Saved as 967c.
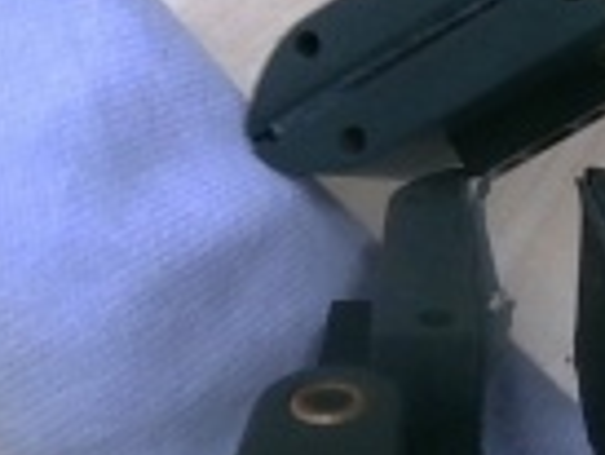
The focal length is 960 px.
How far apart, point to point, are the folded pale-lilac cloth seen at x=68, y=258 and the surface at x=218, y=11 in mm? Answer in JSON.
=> {"result_mm": 60}
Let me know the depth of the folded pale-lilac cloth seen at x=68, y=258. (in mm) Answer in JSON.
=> {"result_mm": 83}
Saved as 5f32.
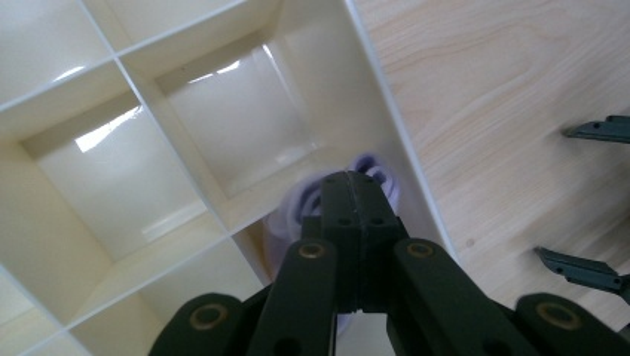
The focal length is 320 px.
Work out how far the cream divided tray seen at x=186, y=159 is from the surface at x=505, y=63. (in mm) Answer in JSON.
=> {"result_mm": 182}
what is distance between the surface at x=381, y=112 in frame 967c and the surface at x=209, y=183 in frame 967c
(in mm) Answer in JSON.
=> {"result_mm": 19}
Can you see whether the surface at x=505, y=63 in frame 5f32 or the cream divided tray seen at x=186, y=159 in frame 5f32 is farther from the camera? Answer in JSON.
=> {"result": "surface at x=505, y=63 in frame 5f32"}
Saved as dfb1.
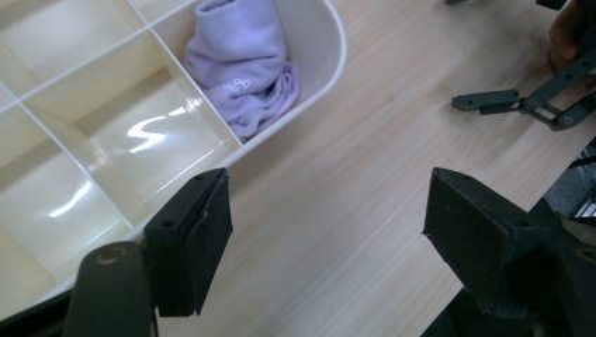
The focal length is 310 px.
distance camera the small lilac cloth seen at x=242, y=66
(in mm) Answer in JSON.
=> {"result_mm": 150}
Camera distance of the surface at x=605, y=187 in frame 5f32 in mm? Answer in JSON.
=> {"result_mm": 227}
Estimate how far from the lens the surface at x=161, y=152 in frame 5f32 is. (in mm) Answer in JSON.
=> {"result_mm": 141}
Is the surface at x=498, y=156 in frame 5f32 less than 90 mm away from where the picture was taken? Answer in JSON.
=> {"result": false}
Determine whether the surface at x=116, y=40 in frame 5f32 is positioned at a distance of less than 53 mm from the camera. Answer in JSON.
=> {"result": false}
